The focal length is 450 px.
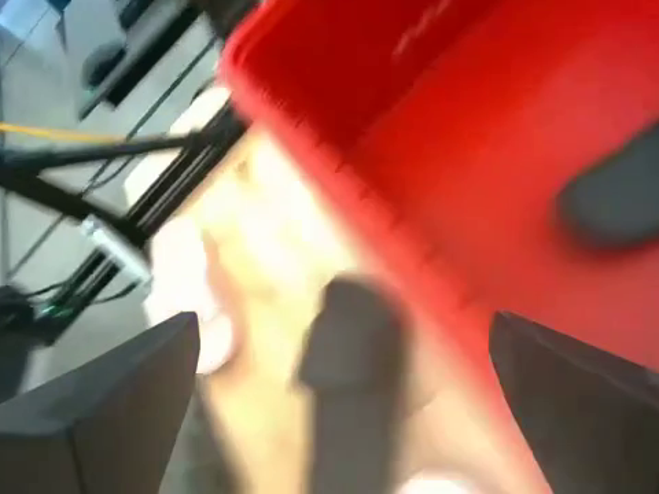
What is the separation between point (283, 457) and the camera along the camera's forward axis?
1.523 ft

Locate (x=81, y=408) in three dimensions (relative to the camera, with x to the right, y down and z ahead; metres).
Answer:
(-0.034, 0.022, 0.059)

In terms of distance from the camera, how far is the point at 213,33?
0.61 m

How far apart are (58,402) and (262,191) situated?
1.924 feet

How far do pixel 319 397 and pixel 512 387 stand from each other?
384mm

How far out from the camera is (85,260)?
2.530ft

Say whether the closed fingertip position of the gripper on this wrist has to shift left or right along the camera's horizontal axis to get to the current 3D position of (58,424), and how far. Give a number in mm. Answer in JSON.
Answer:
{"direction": "left", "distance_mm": 40}

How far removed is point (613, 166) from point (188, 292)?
1.580 ft

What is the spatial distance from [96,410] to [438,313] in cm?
18.3

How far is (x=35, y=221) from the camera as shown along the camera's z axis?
2.88 m

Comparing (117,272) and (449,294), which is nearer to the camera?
(449,294)

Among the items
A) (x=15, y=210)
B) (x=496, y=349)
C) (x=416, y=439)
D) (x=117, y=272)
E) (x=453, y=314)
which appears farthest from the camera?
(x=15, y=210)

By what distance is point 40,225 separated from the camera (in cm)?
282.9

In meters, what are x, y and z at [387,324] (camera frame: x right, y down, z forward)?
(0.058, 0.078, 0.450)

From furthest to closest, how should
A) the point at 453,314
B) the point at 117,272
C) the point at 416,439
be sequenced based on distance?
the point at 117,272 > the point at 416,439 > the point at 453,314

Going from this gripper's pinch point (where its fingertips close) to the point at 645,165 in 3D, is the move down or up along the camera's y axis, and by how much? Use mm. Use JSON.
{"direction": "up", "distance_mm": 83}

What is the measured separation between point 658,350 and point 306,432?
31.6cm

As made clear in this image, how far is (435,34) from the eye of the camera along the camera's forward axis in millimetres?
522

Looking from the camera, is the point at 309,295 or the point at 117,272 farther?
the point at 117,272

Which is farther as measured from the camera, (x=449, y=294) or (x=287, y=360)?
(x=287, y=360)

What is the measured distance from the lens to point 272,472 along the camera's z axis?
0.46 meters

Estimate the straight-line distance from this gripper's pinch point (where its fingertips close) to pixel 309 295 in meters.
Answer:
0.42

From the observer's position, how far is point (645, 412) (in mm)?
66

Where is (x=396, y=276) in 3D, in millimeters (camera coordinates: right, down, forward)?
(36, 16, 242)

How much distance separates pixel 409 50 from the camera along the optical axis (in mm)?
519

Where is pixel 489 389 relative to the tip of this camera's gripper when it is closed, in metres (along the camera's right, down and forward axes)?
(0.064, 0.043, 0.087)

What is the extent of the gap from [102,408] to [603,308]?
39.4 cm
